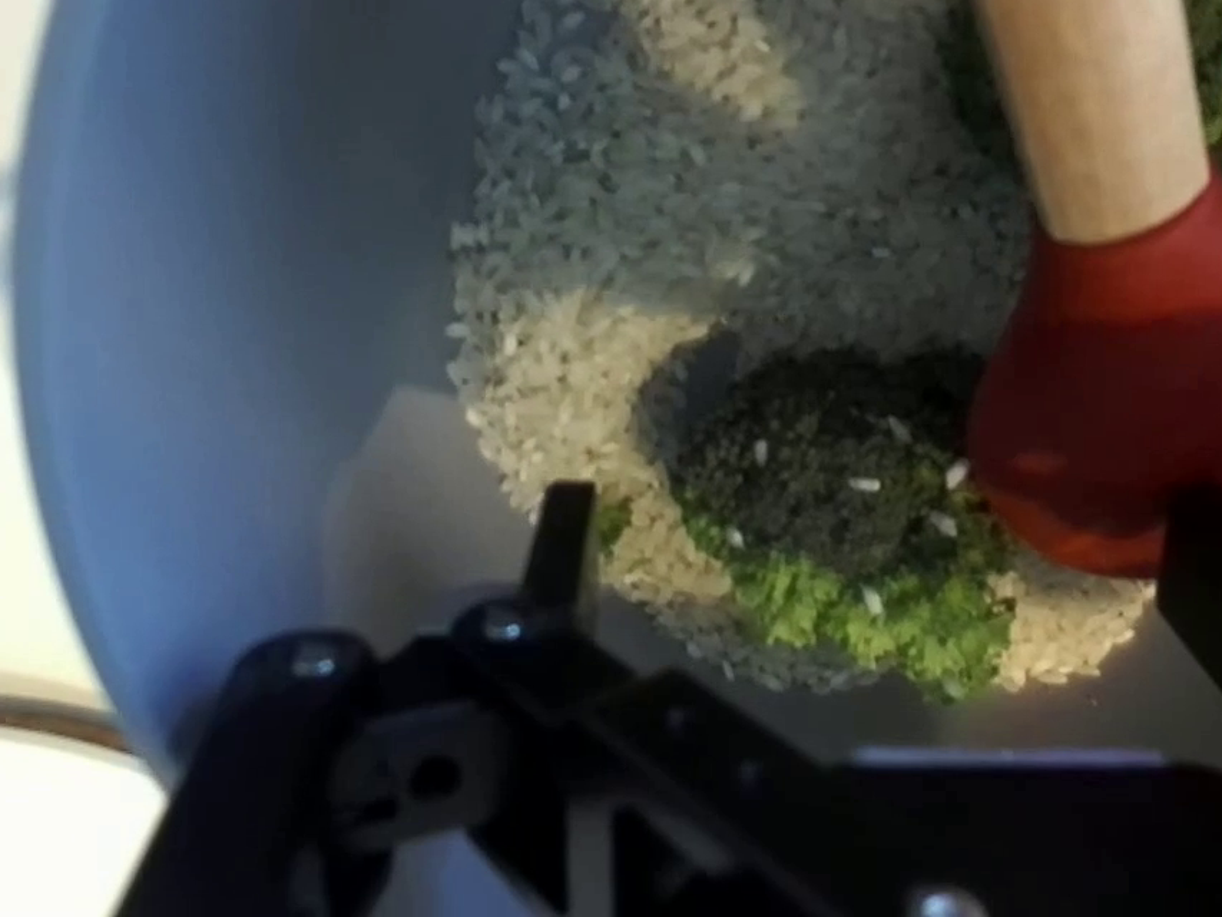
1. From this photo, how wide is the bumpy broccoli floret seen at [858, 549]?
approximately 5.2 cm
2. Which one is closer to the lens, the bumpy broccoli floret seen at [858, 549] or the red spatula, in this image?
the red spatula
